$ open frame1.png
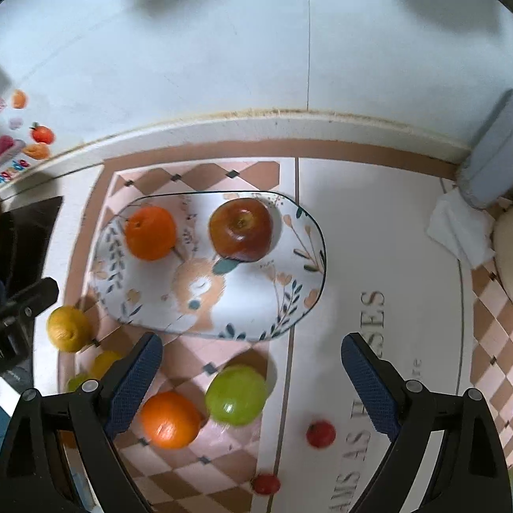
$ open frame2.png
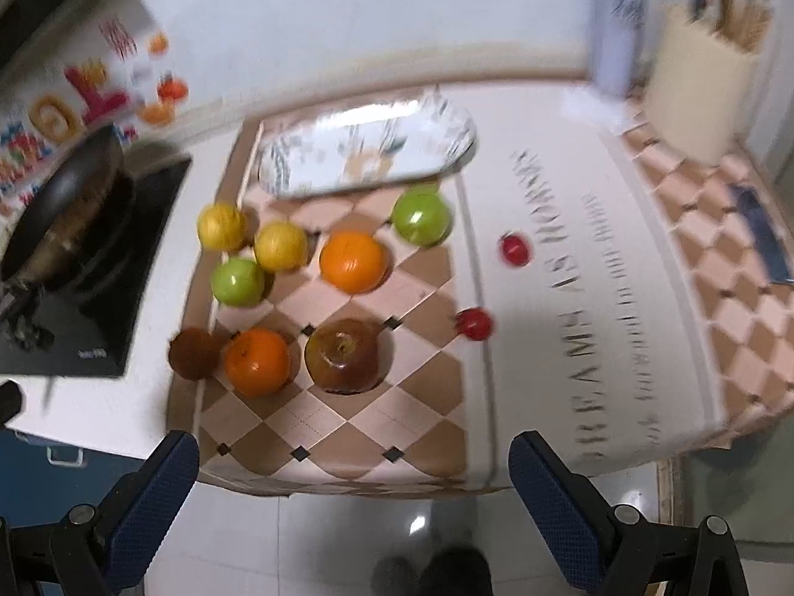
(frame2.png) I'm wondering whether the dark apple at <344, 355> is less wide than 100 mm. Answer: Yes
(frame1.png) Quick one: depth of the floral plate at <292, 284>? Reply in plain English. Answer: Somewhere near 247 mm.
